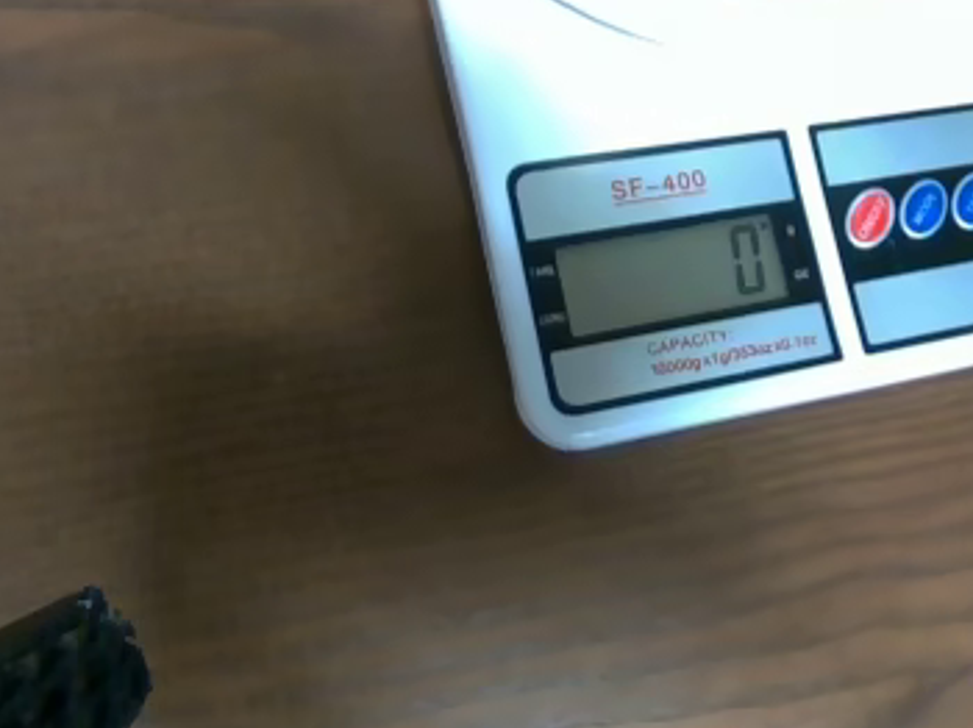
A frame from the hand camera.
(1) Suppose each object is pasted where the other one was. Is the red button located at [874, 207] now to the right or left of the display located at [693, 270]?
Solution: left
(2) For a person facing the camera, which one is on their right, the red button located at [874, 207] or the display located at [693, 270]?
Solution: the display
